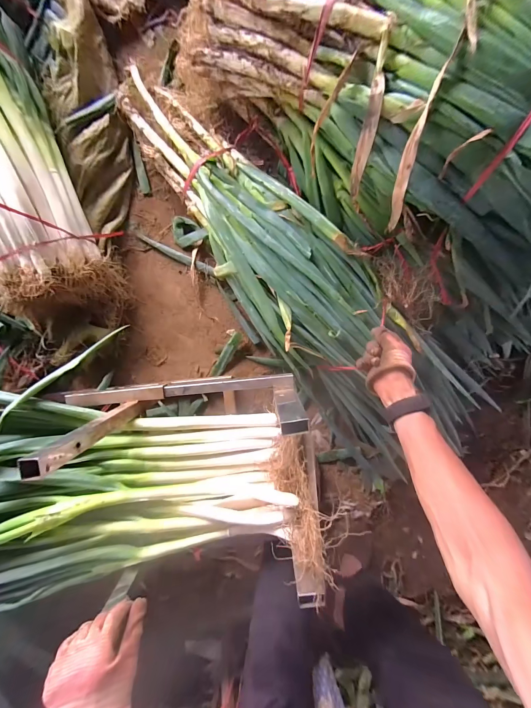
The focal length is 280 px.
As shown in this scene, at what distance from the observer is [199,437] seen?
0.564 meters

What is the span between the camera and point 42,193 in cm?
54.9

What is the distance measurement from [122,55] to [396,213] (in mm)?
706

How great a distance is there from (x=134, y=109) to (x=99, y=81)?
12.9 centimetres

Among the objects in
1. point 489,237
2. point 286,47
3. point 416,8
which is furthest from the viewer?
point 489,237

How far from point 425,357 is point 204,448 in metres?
0.475

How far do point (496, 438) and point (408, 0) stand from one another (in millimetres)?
860

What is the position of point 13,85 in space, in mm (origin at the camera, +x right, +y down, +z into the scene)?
(-473, -503, 523)

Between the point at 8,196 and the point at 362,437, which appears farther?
the point at 362,437

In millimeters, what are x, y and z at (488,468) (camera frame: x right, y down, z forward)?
(571, 293, 712)

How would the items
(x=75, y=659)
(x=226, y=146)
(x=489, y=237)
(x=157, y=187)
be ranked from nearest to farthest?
1. (x=75, y=659)
2. (x=489, y=237)
3. (x=226, y=146)
4. (x=157, y=187)

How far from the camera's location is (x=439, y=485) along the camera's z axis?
0.323 meters

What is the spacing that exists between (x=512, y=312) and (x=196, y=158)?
710 mm

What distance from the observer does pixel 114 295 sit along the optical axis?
667 millimetres

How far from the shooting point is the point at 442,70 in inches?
14.76

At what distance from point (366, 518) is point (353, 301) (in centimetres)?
57.2

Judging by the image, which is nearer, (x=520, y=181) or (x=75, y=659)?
(x=75, y=659)

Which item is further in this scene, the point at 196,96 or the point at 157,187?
the point at 157,187

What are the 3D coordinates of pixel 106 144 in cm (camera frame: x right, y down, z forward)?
(-35.6, -47.0, 62.5)

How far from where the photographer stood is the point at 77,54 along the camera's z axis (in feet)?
1.857

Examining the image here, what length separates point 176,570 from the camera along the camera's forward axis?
79.5 centimetres

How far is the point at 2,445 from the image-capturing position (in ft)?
1.526

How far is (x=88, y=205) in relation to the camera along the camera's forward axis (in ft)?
2.132
